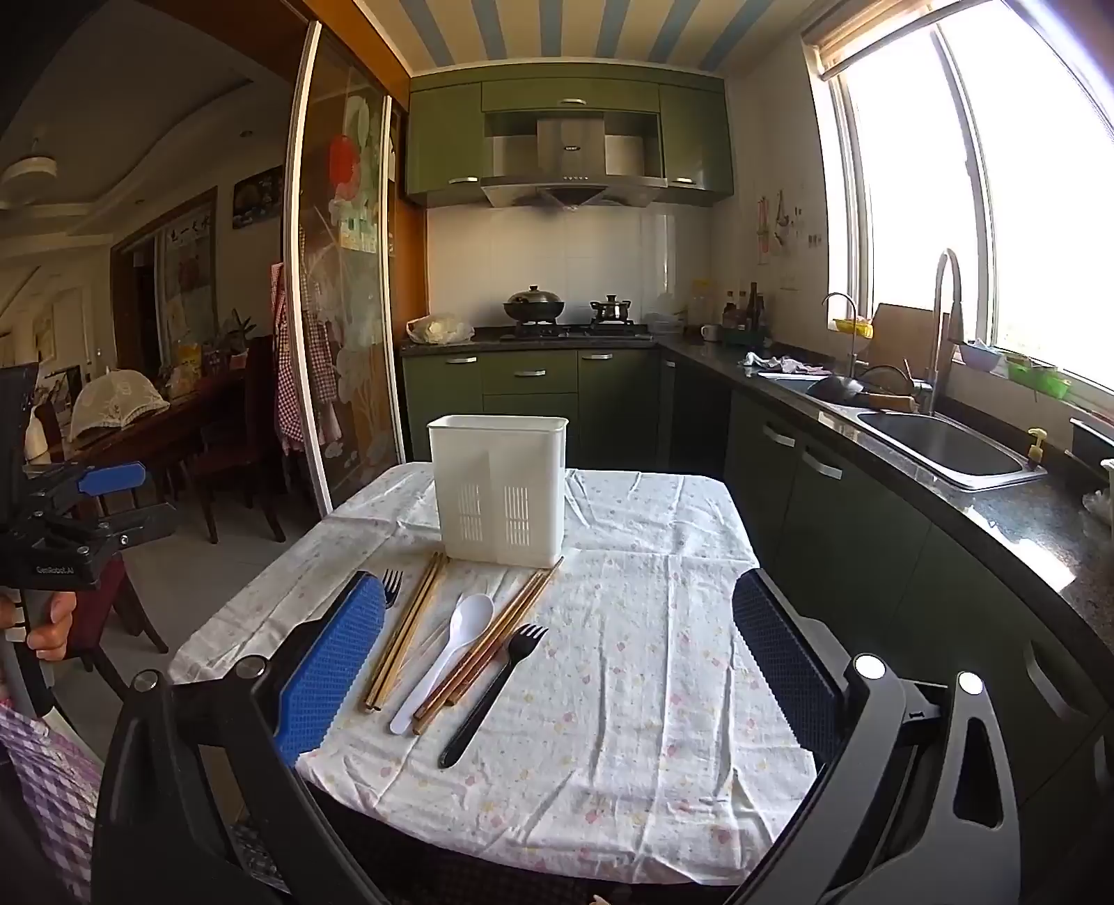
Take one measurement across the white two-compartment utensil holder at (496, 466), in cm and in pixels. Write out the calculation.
Real size: about 13.9 cm
Edges: (435, 488), (562, 493)
Apparent size = sqrt((562 - 435)^2 + (493 - 488)^2) = 127 px
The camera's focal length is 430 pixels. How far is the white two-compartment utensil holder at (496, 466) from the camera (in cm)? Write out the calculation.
Depth = focal length * real size / apparent size = 430 * 13.9 / 127 = 47.1 cm
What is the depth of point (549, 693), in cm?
31.0
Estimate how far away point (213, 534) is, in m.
1.71
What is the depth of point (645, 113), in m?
1.70
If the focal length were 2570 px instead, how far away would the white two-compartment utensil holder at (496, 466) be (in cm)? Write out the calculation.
Depth = focal length * real size / apparent size = 2570 * 13.9 / 127 = 281.3 cm
